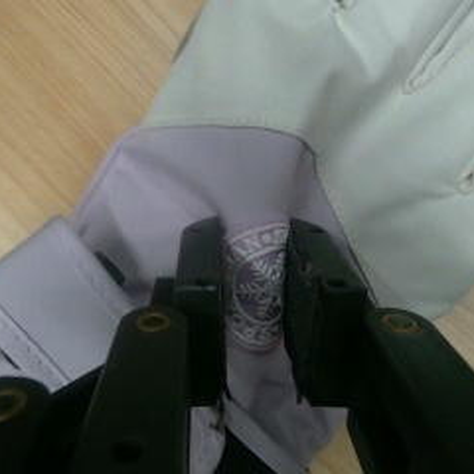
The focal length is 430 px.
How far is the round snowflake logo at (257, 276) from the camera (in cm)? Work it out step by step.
True size ≈ 3.1 cm
Edges: (257, 228), (257, 350)
Apparent size = 350 - 228 = 122 px
Depth = focal length × true size / apparent size = 430 × 3.1 / 122 = 10.9 cm
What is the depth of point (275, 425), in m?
0.110
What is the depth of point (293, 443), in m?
0.110
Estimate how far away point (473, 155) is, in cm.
15.0
